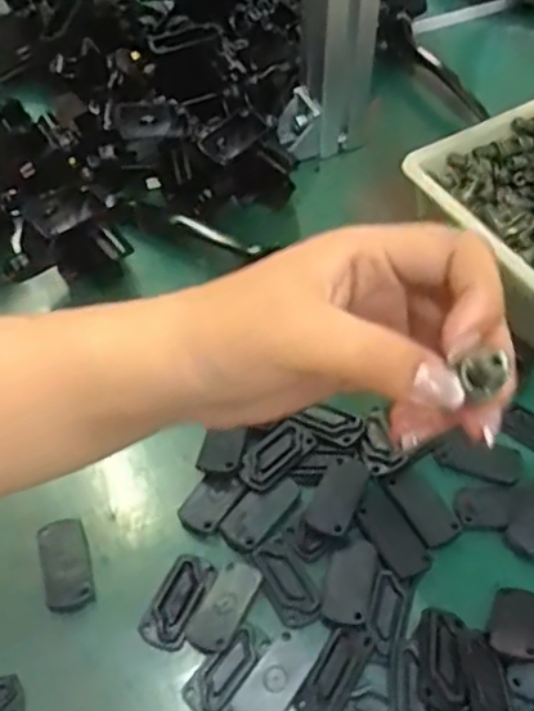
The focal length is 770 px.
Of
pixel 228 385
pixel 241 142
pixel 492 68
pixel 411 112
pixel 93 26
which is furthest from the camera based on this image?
pixel 492 68

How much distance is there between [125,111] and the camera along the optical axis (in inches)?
20.80

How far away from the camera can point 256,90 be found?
1.915 ft

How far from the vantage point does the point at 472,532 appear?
0.414 m

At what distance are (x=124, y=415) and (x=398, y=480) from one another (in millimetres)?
193

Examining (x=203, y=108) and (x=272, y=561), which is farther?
(x=203, y=108)

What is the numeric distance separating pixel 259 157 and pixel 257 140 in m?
0.014

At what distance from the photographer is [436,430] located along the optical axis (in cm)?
27.2

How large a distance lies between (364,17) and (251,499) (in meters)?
0.355

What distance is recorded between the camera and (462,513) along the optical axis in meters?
0.419

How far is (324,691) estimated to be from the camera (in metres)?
0.359

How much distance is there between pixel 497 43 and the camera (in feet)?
3.103

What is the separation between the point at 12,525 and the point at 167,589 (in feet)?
0.299

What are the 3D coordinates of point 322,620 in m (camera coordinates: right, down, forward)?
(0.028, 0.133, 0.382)

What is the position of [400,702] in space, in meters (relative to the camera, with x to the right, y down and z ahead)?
(0.062, 0.161, 0.352)

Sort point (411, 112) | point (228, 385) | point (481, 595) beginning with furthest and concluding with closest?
point (411, 112) > point (481, 595) > point (228, 385)

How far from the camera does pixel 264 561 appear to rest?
1.322ft

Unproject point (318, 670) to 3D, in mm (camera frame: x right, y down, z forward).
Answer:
(25, 152, 367)

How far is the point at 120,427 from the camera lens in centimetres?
29.7

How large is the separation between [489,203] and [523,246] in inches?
1.51

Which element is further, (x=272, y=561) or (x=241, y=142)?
(x=241, y=142)

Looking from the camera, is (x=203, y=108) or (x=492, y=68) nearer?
(x=203, y=108)

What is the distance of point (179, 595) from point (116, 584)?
0.035m
